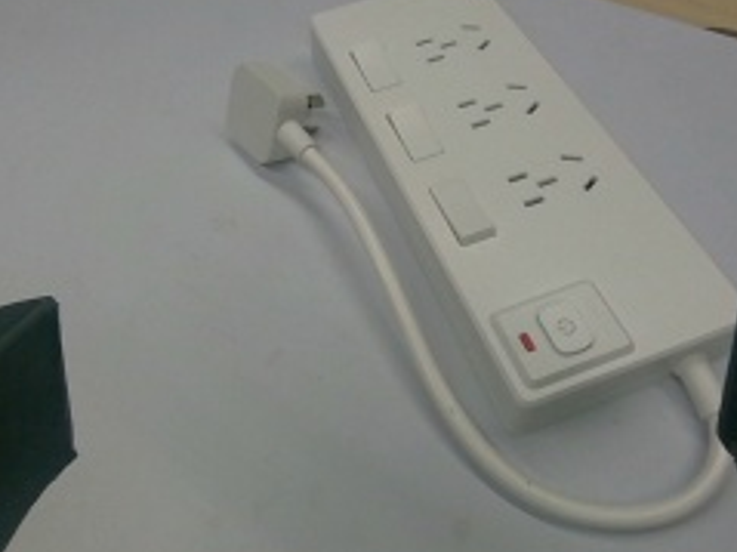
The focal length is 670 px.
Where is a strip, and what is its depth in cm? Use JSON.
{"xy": [516, 198], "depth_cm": 25.0}
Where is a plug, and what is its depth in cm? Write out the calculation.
Location: (266, 106)
Endpoints: (242, 150), (288, 74)
Apparent size = sqrt((288 - 242)^2 + (150 - 74)^2) = 89 px
True size ≈ 4.0 cm
Distance = focal length * true size / apparent size = 670 * 4.0 / 89 = 30.1 cm
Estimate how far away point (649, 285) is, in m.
0.23
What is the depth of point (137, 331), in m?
0.26
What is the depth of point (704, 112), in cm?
29.8
